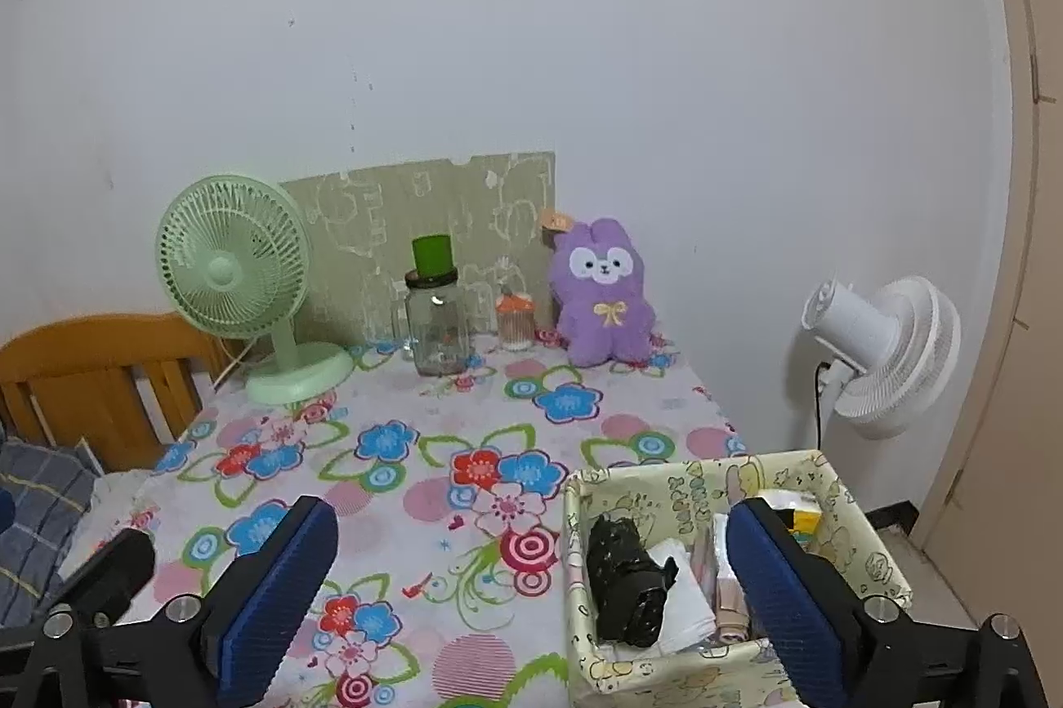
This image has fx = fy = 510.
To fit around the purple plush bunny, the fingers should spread 12.1 cm.
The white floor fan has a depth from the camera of 64.8 cm.
